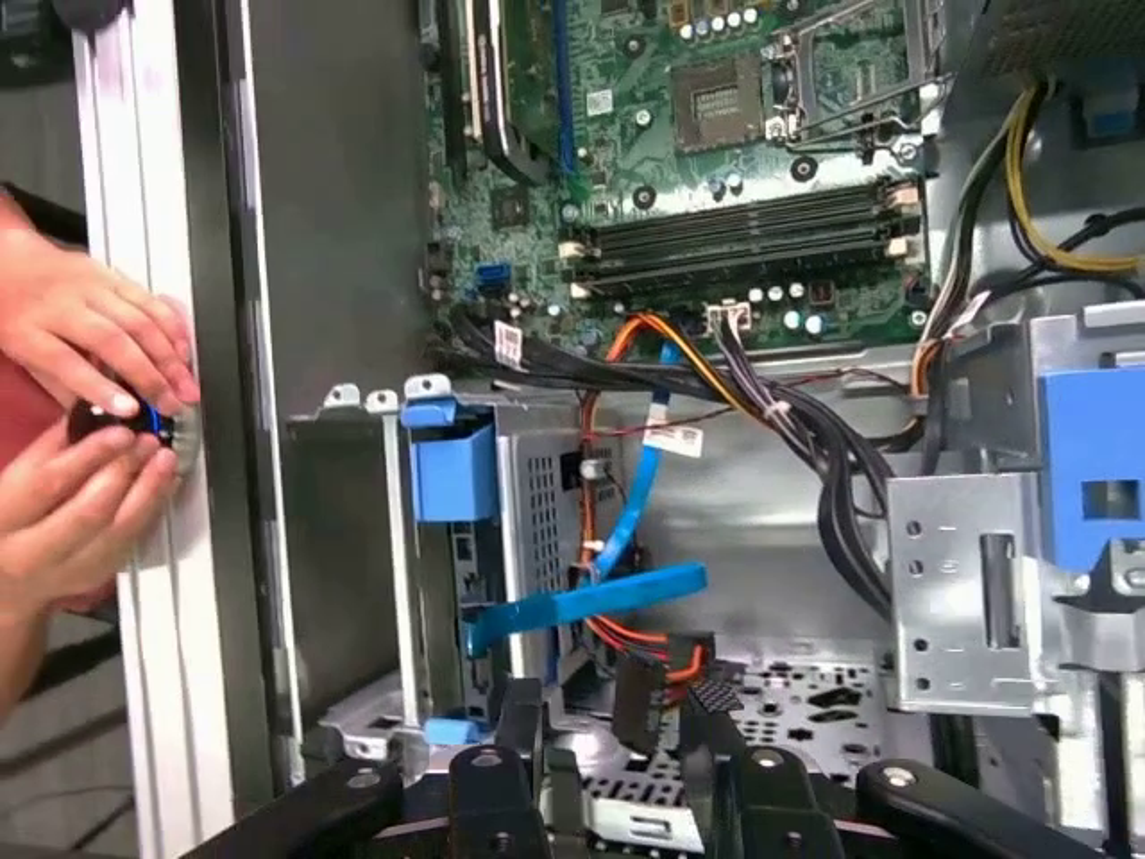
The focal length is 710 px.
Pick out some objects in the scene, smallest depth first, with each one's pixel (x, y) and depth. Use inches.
blue plastic drive bracket: [1094, 419], 6.3 in
silver metal bracket: [972, 634], 7.0 in
blue plastic drive bracket: [541, 611], 7.1 in
blue plastic drive bracket: [453, 480], 9.1 in
blue plastic drive bracket: [437, 731], 9.1 in
silver metal bracket: [432, 385], 9.2 in
green motherboard: [761, 163], 13.0 in

